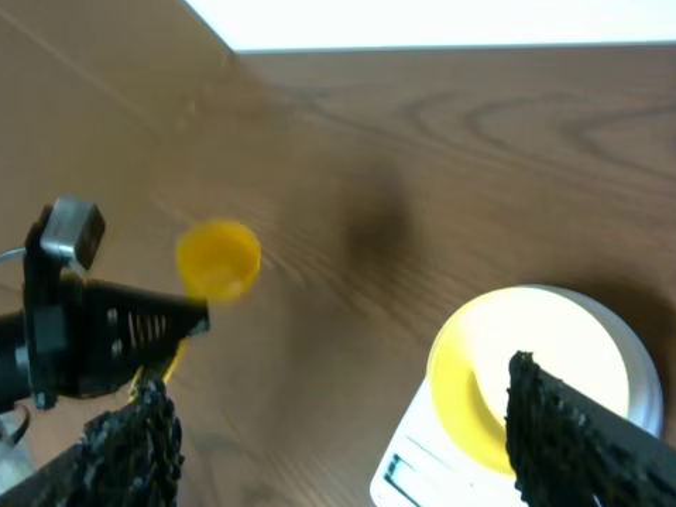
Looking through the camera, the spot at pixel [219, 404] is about 21.1 inches away.
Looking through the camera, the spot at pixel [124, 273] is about 30.8 inches away.
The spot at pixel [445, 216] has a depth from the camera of 18.6 inches.
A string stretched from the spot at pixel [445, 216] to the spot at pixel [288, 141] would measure 12.0 inches.
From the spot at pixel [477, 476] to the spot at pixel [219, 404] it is 12.3 inches.
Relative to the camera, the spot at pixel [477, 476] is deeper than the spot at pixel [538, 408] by 10.0 inches.
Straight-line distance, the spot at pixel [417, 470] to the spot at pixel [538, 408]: 12.5 inches.
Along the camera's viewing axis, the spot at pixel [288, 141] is 26.7 inches out.
